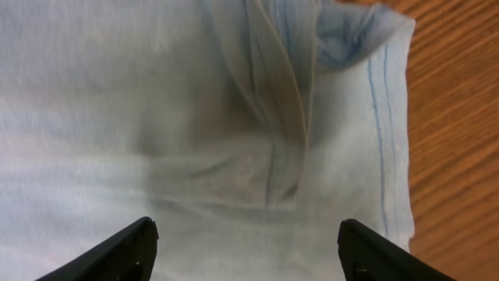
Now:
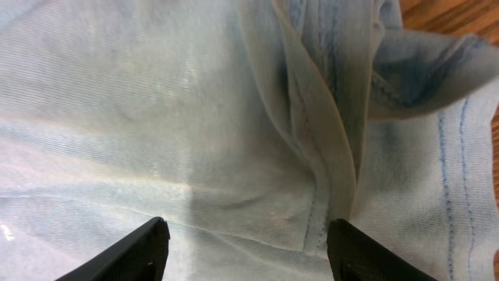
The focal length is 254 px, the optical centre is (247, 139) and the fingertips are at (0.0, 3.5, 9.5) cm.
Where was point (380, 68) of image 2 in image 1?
[320, 33]
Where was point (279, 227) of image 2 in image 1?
[243, 188]
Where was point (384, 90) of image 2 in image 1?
[325, 52]
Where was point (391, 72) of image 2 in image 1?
[327, 37]
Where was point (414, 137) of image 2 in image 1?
[350, 87]
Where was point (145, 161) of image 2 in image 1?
[111, 134]
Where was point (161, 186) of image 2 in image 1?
[126, 162]
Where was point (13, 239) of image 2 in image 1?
out of view
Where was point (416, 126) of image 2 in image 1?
[350, 77]
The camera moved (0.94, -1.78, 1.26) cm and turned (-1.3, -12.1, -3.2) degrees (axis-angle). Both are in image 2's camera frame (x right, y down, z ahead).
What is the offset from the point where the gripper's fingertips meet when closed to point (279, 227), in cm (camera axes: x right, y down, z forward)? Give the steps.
Match in image 1: (243, 188)
Lens distortion: small
Without the rotation = (243, 188) rotated by (1.3, 12.1, 3.2) degrees = (295, 184)
Disparity in y = 184 - 227 = -43 px
Pixels from centre = 184 - 139 = 45 px
Depth = (focal length * move down - pixels from centre * move ahead) / disparity = (254 * (-1.78) - 45 * 1.26) / (-43) = (-452.12 - 56.7) / (-43) = -508.82 / (-43) = 11.8 cm
Right of the camera = (x - centre x) * depth / focal length = (279 - 247) * 11.8 / 254 = 1.5 cm
Down from the camera = (y - centre y) * depth / focal length = (227 - 139) * 11.8 / 254 = 4.1 cm
From the fingertips = (right, down, depth) - fingertips = (1.5, 4.1, 11.8) - (0.0, 3.5, 9.5) = (1.5, 0.6, 2.3) cm
Would closing now pinch that exact spot? no
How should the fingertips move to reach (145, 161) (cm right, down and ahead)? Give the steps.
Match in image 1: (111, 134)
Lens distortion: small
Without the rotation = (111, 134) rotated by (1.3, 12.1, 3.2) degrees = (174, 123)
Disparity in y = 123 - 161 = -38 px
Pixels from centre = 123 - 139 = -16 px
Depth = (focal length * move down - pixels from centre * move ahead) / disparity = (254 * (-1.78) - (-16) * 1.26) / (-38) = (-452.12 - (-20.16)) / (-38) = -431.96 / (-38) = 11.4 cm
Right of the camera = (x - centre x) * depth / focal length = (145 - 247) * 11.4 / 254 = -4.6 cm
Down from the camera = (y - centre y) * depth / focal length = (161 - 139) * 11.4 / 254 = 1.0 cm
From the fingertips = (right, down, depth) - fingertips = (-4.6, 1.0, 11.4) - (0.0, 3.5, 9.5) = (-4.6, -2.5, 1.9) cm
Would closing now pinch that exact spot? no
